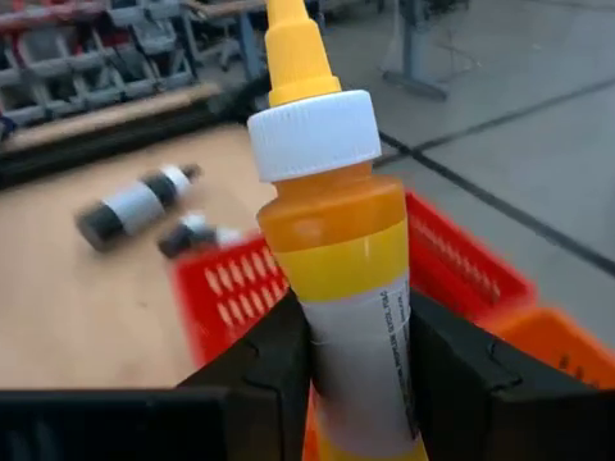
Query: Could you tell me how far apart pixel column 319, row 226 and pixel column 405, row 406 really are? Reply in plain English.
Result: Between pixel column 319, row 226 and pixel column 405, row 406, the distance is 4 cm.
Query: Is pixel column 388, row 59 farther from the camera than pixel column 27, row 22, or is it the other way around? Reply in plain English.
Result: Out of pixel column 388, row 59 and pixel column 27, row 22, the one further from the camera is pixel column 388, row 59.
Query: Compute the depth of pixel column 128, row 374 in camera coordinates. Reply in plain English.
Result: By my estimate, pixel column 128, row 374 is 24 cm from the camera.
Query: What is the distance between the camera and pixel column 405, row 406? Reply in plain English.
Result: Pixel column 405, row 406 sits 8 cm from the camera.
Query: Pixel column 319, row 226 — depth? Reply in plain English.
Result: In this image, the depth of pixel column 319, row 226 is roughly 7 cm.
